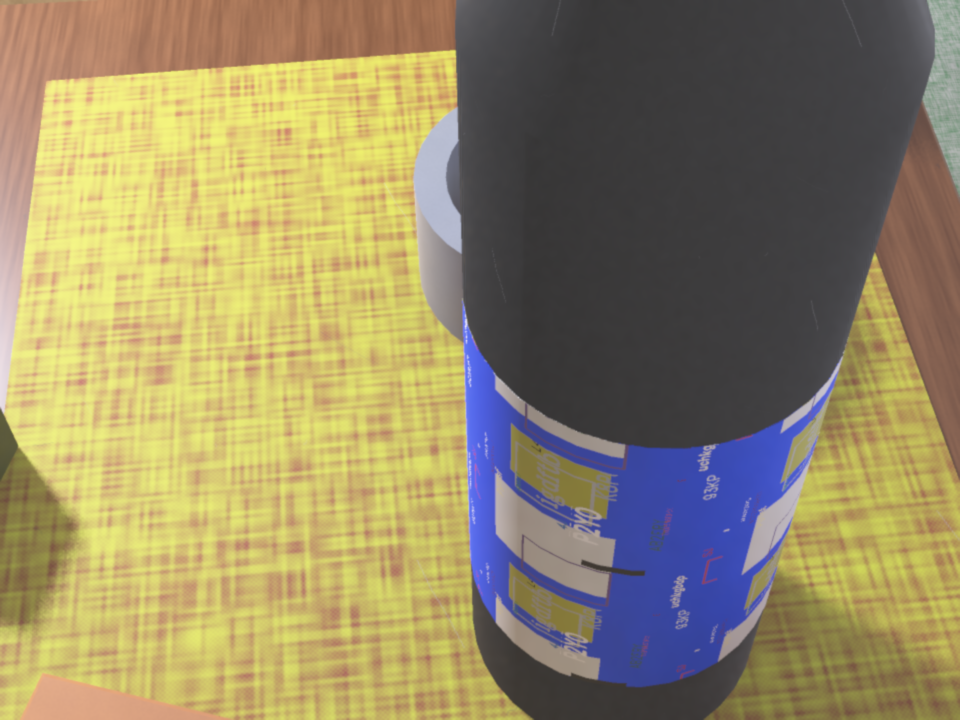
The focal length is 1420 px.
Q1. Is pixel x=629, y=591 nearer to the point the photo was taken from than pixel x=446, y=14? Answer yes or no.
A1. Yes.

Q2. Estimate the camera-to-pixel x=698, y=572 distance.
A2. Its depth is about 34.0 centimeters.

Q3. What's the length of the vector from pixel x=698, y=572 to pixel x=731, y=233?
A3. Around 12.1 centimeters, point to point.

